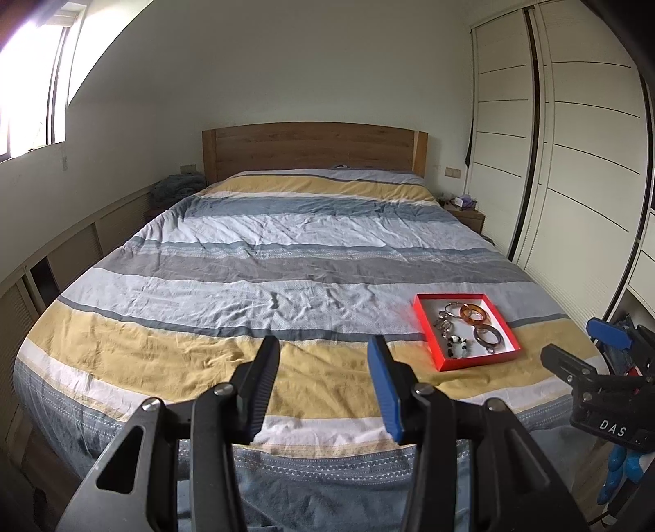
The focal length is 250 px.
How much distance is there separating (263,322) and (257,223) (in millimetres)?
624

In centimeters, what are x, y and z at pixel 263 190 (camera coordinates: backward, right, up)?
(-149.6, -38.2, 54.1)

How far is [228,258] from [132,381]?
1.615 feet

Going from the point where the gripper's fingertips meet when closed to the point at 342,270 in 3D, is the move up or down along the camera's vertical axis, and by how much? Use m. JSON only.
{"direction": "up", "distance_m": 0.049}

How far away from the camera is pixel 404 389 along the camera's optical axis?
0.083 m

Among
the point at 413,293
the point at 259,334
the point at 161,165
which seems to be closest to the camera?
the point at 259,334

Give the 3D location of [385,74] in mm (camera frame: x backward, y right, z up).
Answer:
(-1521, 503, 1640)

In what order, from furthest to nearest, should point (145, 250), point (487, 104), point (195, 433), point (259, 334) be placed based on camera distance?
point (487, 104) > point (145, 250) > point (259, 334) > point (195, 433)

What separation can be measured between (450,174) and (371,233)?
1.570 meters

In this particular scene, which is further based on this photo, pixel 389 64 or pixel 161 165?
pixel 161 165

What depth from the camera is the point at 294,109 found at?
5.475 ft

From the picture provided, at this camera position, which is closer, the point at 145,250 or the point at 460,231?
the point at 145,250

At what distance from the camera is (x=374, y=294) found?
618 millimetres

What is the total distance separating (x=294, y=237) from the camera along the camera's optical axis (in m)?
0.925

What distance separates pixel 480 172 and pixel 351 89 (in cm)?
129.4

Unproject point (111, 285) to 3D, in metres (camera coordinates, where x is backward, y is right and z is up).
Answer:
(-0.559, -0.647, -0.030)

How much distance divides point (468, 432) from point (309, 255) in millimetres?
745

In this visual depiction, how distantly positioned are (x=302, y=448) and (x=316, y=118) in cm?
206.4

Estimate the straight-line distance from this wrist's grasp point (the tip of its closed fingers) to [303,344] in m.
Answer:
0.354

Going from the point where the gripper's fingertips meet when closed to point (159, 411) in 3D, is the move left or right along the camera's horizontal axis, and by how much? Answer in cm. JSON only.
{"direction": "left", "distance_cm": 5.6}

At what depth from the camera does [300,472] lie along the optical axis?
25.0 centimetres

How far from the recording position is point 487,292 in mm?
621

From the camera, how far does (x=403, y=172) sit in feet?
5.783

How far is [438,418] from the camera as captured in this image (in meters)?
0.066

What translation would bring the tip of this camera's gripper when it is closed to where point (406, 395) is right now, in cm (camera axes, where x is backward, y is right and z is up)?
(5.0, 3.0, -0.8)

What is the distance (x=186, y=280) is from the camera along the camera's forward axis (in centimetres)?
63.3

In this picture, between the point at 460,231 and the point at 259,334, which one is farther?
the point at 460,231
